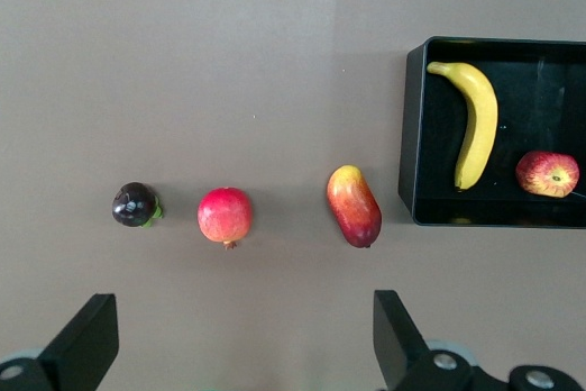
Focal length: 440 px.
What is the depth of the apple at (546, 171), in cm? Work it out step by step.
Actual size ≈ 5.9 cm
Endpoints: (543, 194), (550, 152)
Size in pixels = √((550 − 543)² + (194 − 152)²) = 43 px
Distance = focal length × actual size ÷ size in pixels = 440 × 5.9 ÷ 43 = 60.4 cm
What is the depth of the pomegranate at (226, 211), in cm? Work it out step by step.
Actual size ≈ 7.7 cm
Endpoints: (212, 239), (238, 190)
Size in pixels = √((238 − 212)² + (239 − 190)²) = 55 px
Distance = focal length × actual size ÷ size in pixels = 440 × 7.7 ÷ 55 = 61.6 cm
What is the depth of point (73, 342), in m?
0.118
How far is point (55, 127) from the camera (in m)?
0.641
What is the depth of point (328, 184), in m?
0.633
